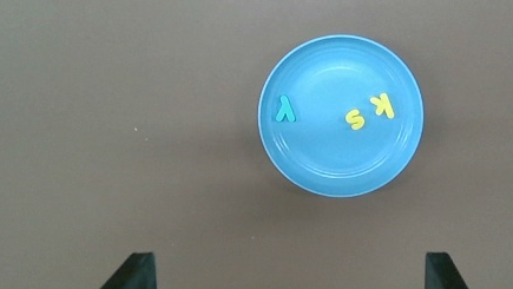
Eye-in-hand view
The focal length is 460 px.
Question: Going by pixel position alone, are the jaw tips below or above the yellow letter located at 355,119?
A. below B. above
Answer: A

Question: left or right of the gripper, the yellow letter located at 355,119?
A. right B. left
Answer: A

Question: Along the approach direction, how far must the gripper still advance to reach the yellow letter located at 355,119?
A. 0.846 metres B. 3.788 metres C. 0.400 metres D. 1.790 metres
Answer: C

